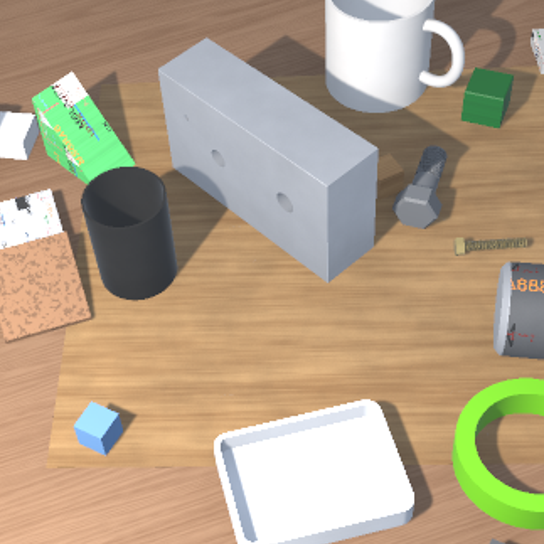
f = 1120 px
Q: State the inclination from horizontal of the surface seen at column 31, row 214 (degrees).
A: 0°
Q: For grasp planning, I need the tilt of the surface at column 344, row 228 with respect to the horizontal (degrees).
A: 90°
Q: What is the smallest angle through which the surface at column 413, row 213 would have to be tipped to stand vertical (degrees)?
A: 0°
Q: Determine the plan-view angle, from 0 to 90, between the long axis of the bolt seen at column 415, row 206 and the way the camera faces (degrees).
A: 21°
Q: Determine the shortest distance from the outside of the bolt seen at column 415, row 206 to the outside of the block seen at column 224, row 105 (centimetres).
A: 2.8 centimetres
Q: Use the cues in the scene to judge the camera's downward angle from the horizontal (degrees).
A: 50°
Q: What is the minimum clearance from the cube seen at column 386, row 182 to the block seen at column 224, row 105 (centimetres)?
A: 3.9 centimetres
